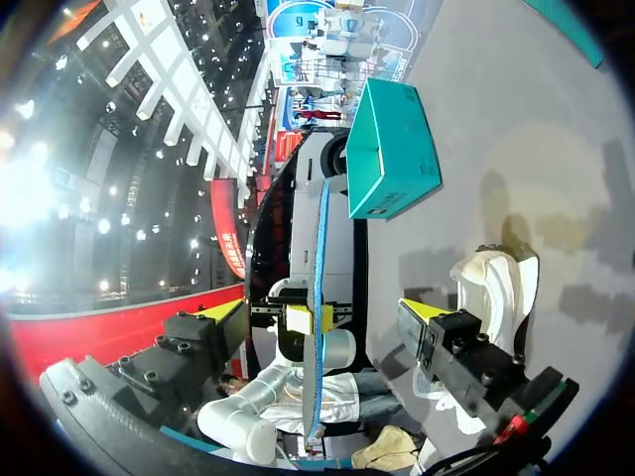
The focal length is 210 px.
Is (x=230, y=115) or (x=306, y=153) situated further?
(x=230, y=115)

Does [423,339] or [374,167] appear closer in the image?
[423,339]

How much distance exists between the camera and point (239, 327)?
91mm

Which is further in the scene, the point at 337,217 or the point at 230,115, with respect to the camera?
the point at 230,115

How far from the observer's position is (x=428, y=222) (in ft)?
1.504

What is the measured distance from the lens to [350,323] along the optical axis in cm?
258.4

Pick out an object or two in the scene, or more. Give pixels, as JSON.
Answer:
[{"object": "insole", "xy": [319, 288]}]

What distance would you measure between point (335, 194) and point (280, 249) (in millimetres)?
1045

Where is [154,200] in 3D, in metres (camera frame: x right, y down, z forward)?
(-4.488, -0.737, 4.295)

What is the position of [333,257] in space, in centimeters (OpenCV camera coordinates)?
(15.1, 37.2, 269.3)

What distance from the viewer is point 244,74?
6.282m

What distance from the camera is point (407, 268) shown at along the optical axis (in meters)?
0.567

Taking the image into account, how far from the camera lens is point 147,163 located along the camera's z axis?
12.687ft

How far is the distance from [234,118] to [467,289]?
26.986ft

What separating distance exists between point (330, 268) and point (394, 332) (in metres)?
2.073

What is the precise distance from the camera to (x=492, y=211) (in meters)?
0.247

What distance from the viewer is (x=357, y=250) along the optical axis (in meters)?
2.748

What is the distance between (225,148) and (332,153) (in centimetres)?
541.6
